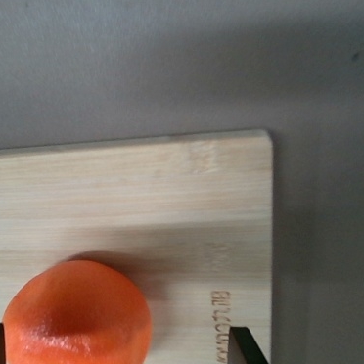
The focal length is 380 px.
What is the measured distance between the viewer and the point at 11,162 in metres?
0.191

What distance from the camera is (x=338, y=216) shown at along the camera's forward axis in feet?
0.668

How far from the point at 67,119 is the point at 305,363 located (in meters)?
0.205

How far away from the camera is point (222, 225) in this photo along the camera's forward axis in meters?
0.195

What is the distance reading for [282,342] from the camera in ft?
0.771

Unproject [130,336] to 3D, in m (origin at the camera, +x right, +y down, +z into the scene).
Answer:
(-0.024, 0.073, 0.173)

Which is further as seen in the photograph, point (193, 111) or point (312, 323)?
point (312, 323)

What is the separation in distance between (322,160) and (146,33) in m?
0.104

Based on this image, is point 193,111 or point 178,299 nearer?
point 193,111

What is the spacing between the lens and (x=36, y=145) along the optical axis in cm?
20.1

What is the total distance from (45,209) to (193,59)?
0.352 feet

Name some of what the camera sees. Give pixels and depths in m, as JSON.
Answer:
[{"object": "orange", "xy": [79, 335], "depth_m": 0.161}]

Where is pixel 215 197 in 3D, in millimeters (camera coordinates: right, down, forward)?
(16, 8, 190)

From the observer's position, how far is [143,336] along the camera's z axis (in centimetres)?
18.3

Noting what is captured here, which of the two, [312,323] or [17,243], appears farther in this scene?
[312,323]

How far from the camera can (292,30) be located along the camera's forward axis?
17.4 centimetres

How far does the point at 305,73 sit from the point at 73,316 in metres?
0.152

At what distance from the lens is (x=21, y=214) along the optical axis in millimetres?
201
